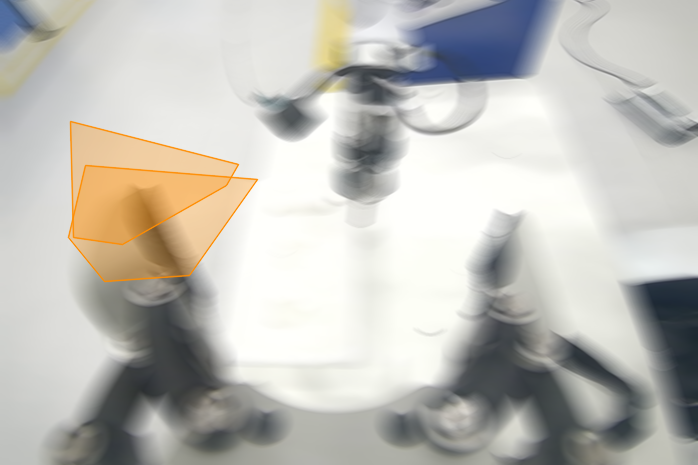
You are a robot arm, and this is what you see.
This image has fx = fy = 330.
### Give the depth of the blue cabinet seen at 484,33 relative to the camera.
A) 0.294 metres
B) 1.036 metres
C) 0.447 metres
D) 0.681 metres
D)

